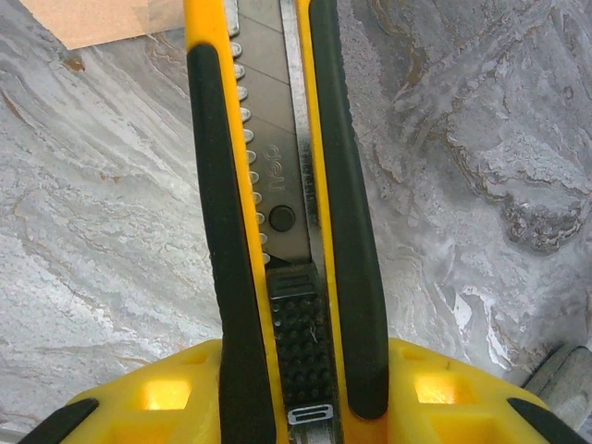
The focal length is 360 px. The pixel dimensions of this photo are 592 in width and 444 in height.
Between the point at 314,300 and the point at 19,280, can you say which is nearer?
the point at 314,300

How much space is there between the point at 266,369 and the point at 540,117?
37.6cm

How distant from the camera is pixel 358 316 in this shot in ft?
0.238

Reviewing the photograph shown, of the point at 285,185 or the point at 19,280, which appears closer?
the point at 285,185

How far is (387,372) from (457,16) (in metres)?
0.314

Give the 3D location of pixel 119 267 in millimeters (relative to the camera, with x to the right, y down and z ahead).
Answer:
(-115, 29, 233)

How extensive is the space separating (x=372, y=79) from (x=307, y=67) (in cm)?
22.4

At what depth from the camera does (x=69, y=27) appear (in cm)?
18.4

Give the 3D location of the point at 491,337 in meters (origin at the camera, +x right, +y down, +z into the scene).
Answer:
(0.194, 0.115, 0.358)

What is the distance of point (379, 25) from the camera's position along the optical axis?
10.59 inches

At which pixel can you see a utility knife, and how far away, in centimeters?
[287,185], 8.0 centimeters

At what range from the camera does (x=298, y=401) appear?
0.078 m

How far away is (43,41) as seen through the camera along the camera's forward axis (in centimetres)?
20.2

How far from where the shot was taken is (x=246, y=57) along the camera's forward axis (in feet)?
0.247

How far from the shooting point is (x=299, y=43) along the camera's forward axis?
76 millimetres

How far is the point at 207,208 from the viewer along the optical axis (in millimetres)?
71

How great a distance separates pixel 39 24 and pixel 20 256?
13.3 centimetres

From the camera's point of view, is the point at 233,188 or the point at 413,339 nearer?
the point at 233,188
